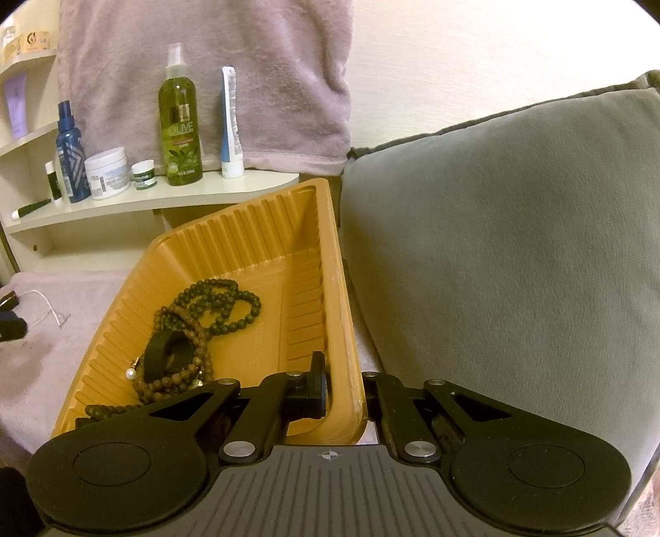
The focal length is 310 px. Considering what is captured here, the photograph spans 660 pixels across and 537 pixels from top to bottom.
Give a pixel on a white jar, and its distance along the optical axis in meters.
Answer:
(106, 174), 0.297 meters

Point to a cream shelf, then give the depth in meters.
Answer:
(165, 194), 0.315 meters

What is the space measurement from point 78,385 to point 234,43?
1.218ft

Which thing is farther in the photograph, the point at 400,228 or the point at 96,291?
the point at 96,291

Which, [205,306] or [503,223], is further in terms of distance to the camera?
[205,306]

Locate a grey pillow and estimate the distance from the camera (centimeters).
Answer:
(495, 248), 16.0 centimeters

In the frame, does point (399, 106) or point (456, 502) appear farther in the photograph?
point (399, 106)

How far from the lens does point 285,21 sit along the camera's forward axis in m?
0.257

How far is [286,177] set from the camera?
1.149ft

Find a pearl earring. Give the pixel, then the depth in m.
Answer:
(131, 373), 0.188 m

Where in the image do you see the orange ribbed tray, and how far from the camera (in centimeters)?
(248, 236), 31.6 centimeters

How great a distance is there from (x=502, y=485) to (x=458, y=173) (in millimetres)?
192

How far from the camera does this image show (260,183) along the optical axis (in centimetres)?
33.4

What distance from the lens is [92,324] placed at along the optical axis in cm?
26.8

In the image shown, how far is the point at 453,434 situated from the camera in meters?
0.062

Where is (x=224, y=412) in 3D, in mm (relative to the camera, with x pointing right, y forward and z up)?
(-28, 71, -33)

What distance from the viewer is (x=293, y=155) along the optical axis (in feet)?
1.186

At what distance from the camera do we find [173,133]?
29.3cm

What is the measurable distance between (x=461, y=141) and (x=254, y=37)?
26.4 centimetres

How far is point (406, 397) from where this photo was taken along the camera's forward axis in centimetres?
8.2

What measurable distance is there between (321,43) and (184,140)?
196 millimetres

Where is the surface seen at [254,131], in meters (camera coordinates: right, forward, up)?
(-0.099, 0.344, 0.188)

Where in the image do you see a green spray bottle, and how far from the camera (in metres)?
[180, 120], 0.288 metres
